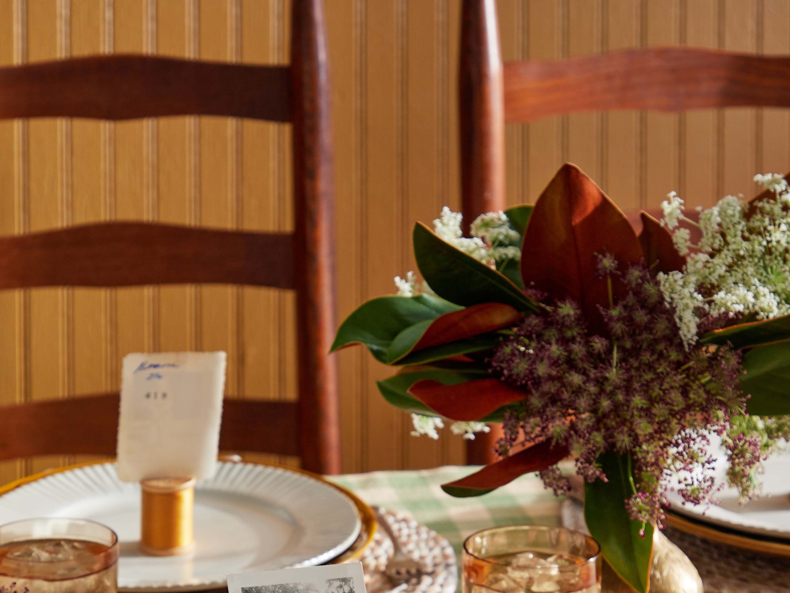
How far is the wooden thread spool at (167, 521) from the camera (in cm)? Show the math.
Edges: (167, 477), (167, 555)
Physical size ≈ 4.9 cm
Apparent size = 555 - 477 = 78 px
Focal length ≈ 3200 px
Distance = focal length × physical size / apparent size = 3200 × 4.9 / 78 = 201.0 cm
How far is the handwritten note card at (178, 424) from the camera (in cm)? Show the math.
Edges: (172, 351), (172, 476)
Physical size ≈ 7.6 cm
Apparent size = 476 - 351 = 125 px
Distance = focal length × physical size / apparent size = 3200 × 7.6 / 125 = 194.6 cm
